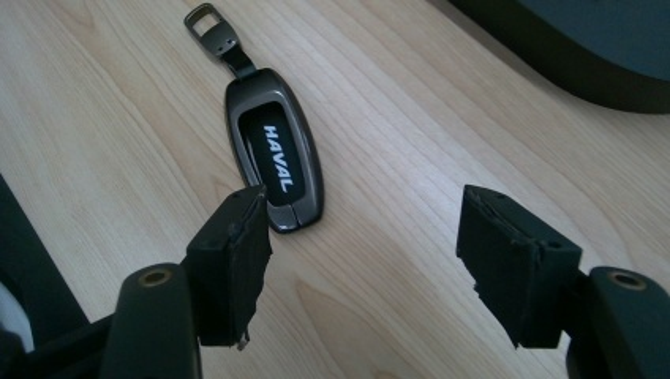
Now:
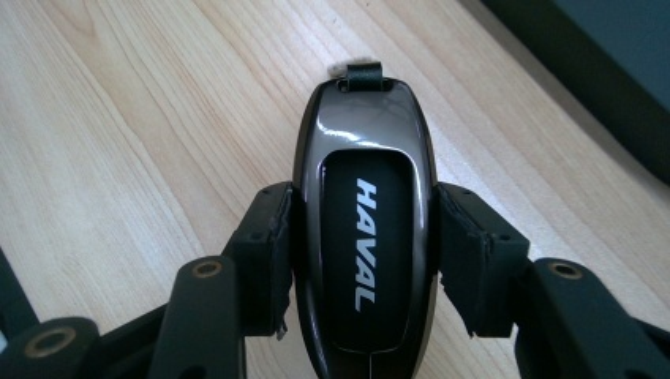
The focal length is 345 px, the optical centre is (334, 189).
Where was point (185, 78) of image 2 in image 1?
[170, 51]
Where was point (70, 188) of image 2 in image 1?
[76, 149]
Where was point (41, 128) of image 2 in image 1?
[51, 104]
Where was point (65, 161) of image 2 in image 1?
[72, 128]
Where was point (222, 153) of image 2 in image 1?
[202, 107]
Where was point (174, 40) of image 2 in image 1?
[159, 23]
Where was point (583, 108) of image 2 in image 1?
[495, 39]
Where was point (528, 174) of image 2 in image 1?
[455, 95]
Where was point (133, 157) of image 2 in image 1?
[128, 117]
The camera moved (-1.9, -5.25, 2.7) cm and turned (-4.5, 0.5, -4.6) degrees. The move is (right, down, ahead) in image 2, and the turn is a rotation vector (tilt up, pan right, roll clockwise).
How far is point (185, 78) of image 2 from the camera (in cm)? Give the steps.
In image 1: (170, 51)
Lens distortion: small
With the camera's turn undone = (170, 51) rotated by (4.5, -0.5, 4.6) degrees = (173, 4)
Disparity in y = 4 − 78 = -74 px
Pixels from centre = 4 − 189 = -185 px
Depth = (focal length × move down − pixels from centre × move ahead) ÷ disparity = (345 × (-5.25) − (-185) × 2.7) ÷ (-74) = (-1811.25 − (-499.5)) ÷ (-74) = -1311.75 ÷ (-74) = 17.7 cm
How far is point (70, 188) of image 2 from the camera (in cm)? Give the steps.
In image 1: (76, 149)
Lens distortion: small
With the camera's turn undone = (76, 149) rotated by (4.5, -0.5, 4.6) degrees = (73, 100)
Disparity in y = 100 − 188 = -88 px
Pixels from centre = 100 − 189 = -89 px
Depth = (focal length × move down − pixels from centre × move ahead) ÷ disparity = (345 × (-5.25) − (-89) × 2.7) ÷ (-88) = (-1811.25 − (-240.3)) ÷ (-88) = -1570.95 ÷ (-88) = 17.9 cm
